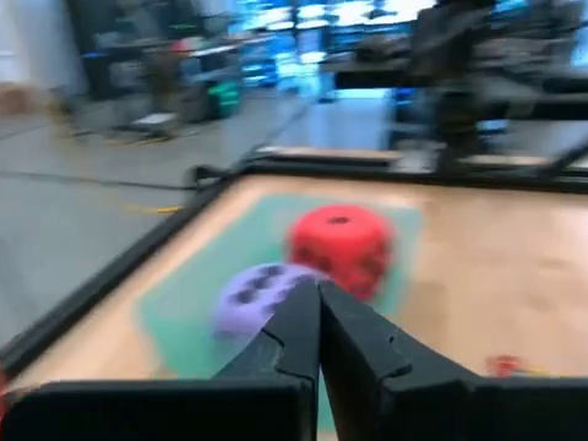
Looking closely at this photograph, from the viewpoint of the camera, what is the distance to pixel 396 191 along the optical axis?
65.8cm

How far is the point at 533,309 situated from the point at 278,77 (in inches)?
185.67

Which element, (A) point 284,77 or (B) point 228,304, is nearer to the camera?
(B) point 228,304

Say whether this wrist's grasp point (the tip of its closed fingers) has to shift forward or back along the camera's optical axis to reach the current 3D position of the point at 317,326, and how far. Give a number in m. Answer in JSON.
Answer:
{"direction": "back", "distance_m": 0.032}

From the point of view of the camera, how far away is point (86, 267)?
2032mm

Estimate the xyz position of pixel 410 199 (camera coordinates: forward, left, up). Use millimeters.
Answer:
(631, -183, 34)

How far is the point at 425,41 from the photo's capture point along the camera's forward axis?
1.253 ft

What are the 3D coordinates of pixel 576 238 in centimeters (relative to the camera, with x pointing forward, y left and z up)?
(50.5, -35.2, -2.2)

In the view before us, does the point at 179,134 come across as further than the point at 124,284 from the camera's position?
Yes

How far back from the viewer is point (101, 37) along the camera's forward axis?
14.204 ft

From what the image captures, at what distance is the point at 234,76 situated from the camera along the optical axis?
15.153ft

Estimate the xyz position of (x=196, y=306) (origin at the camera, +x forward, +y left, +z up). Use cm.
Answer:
(38.3, 9.5, -8.4)

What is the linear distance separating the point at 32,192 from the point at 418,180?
326.3cm

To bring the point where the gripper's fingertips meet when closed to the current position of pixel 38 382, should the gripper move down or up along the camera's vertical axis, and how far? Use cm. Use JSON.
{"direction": "down", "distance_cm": 12.0}

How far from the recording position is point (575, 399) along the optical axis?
0.036m

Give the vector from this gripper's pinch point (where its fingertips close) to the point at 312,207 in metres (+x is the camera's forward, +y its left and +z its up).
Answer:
(0.388, -0.017, 0.036)

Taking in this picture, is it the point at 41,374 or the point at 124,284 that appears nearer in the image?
the point at 41,374

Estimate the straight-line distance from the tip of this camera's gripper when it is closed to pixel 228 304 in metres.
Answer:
0.191

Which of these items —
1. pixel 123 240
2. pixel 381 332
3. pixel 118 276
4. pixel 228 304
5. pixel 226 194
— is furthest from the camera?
pixel 123 240

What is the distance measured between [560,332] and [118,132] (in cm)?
480.3

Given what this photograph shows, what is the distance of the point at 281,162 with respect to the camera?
77.3cm

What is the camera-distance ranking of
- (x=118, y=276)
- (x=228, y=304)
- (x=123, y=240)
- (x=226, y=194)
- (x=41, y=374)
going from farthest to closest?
(x=123, y=240), (x=226, y=194), (x=118, y=276), (x=41, y=374), (x=228, y=304)

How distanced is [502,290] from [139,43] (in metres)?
4.654

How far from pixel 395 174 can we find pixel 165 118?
167.17 inches

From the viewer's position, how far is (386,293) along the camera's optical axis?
41.5 centimetres

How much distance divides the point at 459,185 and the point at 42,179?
3608mm

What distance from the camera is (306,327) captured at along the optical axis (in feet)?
0.250
